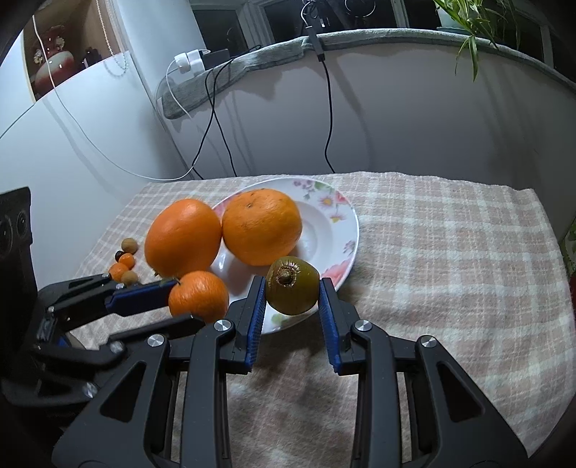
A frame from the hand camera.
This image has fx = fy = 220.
**Question:** Depth to the surface at (276, 201), please. (Unit: m) Roughly is fine. Leave out the unit.
**Answer:** 0.18

**Question:** I'm wondering how far the checked cloth seen at (450, 252) is from the surface at (287, 394). (Unit: m) Roughly is fine. Leave out the unit.
**Answer:** 0.18

**Question:** Out of the checked cloth seen at (450, 252) and the greenish-brown kiwi-like fruit seen at (292, 290), which is closer in?
**Answer:** greenish-brown kiwi-like fruit

**Question:** Which one is farther, camera-wise: the surface at (327, 378) or the surface at (147, 385)?
**Answer:** surface at (327, 378)

**Question:** Depth reading at the surface at (185, 292)? (Unit: m) Roughly is fine. Leave out the unit.
**Answer:** 0.11

**Question:** Any idea how far the surface at (459, 219) is from the greenish-brown kiwi-like fruit seen at (292, 290)? (Unit: m) Roughly is fine. Leave out the unit.
**Answer:** 0.20

**Question:** Relative to the camera, is the surface at (287, 394) nearer than the surface at (459, 219)? Write 1 for yes and 0 for no.
**Answer:** 1

